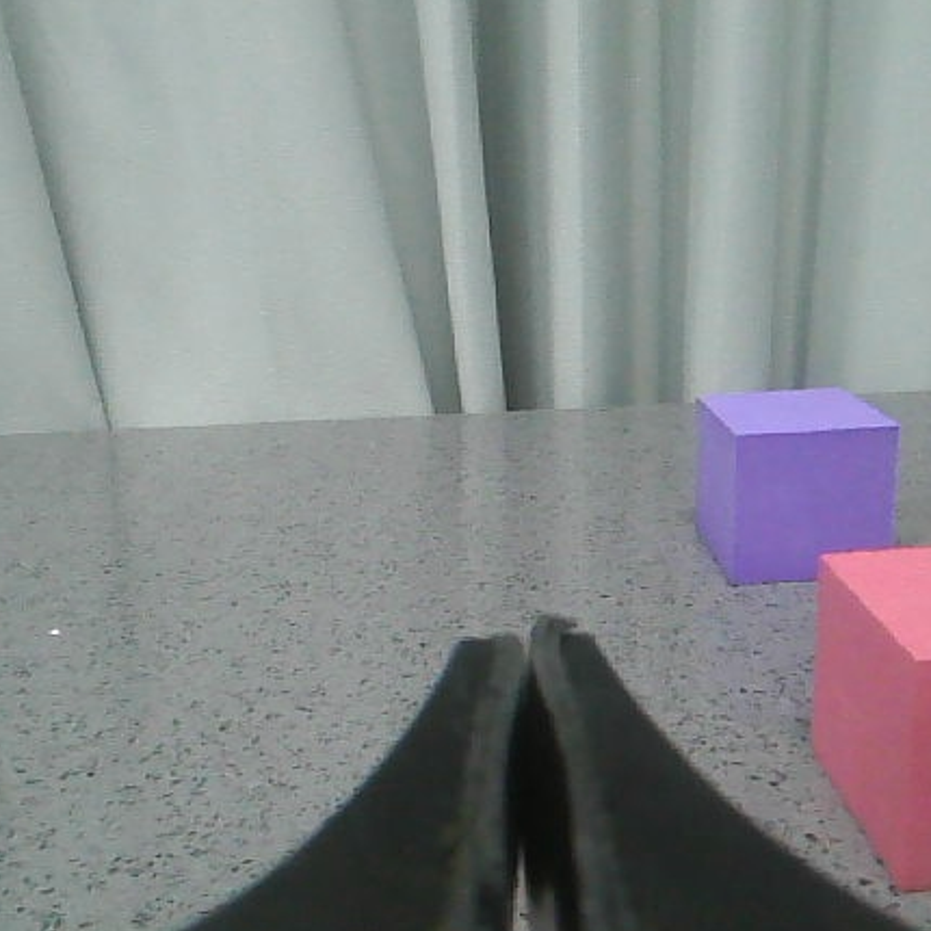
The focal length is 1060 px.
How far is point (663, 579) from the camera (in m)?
0.409
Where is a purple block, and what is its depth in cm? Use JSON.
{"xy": [795, 464], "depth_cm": 38.8}
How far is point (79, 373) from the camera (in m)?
0.644
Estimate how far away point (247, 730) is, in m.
0.318
